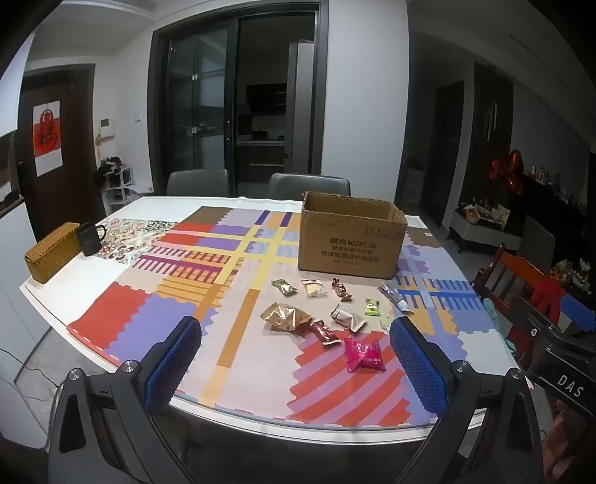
* **range the spot at x=381, y=73 to the spot at x=119, y=206 (cm):** 254.2
* **distance from camera to the spot at x=426, y=416 (cm):** 23.3
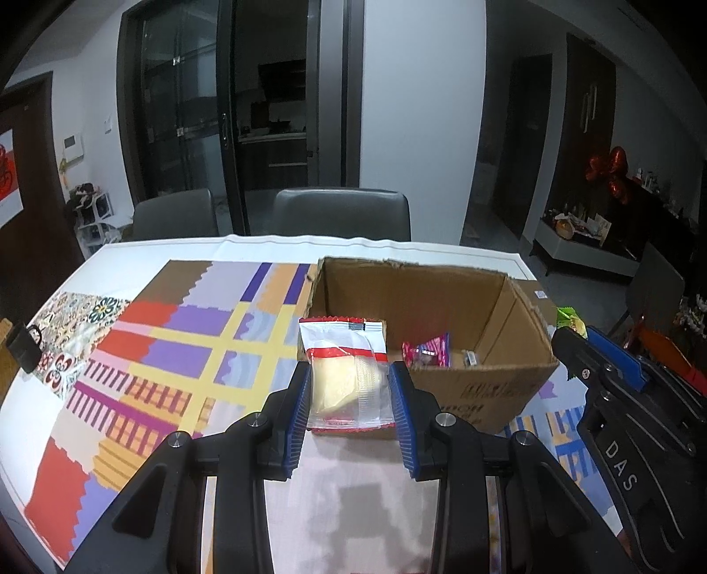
* **range the spot at x=520, y=354 to the spot at x=282, y=406 (cm):** 27.4
* **distance from camera to the spot at x=555, y=364 (cm):** 18.3
